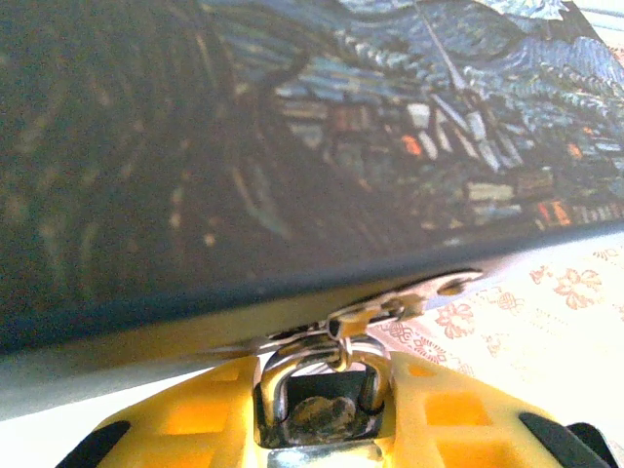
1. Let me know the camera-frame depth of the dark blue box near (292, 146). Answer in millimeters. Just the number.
59
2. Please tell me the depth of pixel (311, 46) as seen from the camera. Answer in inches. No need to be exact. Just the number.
3
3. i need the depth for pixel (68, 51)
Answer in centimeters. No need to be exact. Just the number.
5
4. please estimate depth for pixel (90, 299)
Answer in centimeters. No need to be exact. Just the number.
5
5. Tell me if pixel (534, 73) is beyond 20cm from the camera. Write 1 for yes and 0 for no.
0
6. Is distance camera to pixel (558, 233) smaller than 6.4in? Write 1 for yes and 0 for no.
1
